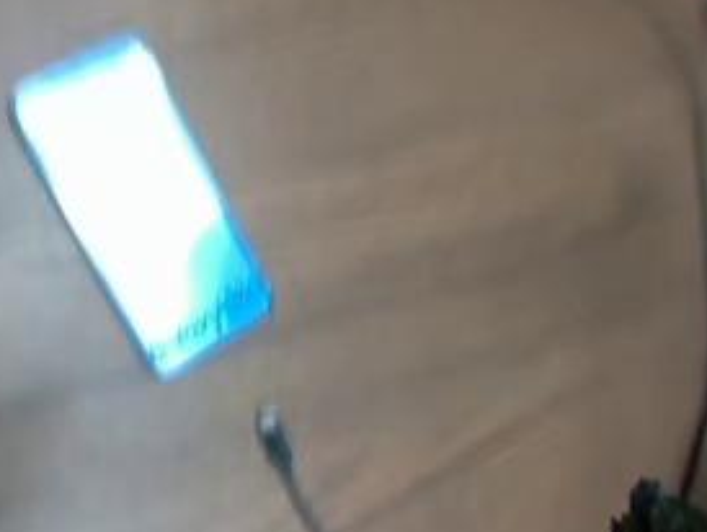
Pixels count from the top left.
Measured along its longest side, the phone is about 15.9 centimeters.
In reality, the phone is 7.4 centimeters wide.
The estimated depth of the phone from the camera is 40.7 centimeters.
